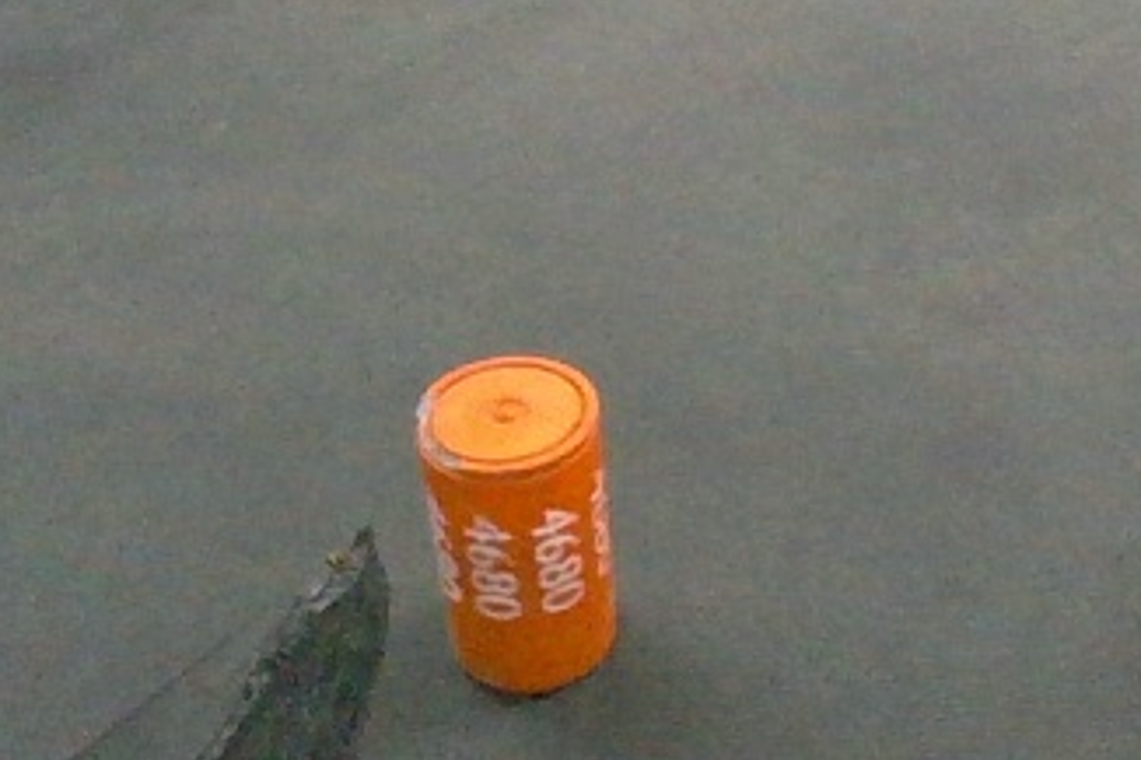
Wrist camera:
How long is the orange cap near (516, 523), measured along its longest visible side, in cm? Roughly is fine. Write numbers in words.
Nine centimetres.
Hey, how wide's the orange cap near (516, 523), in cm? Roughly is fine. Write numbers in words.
Four centimetres.
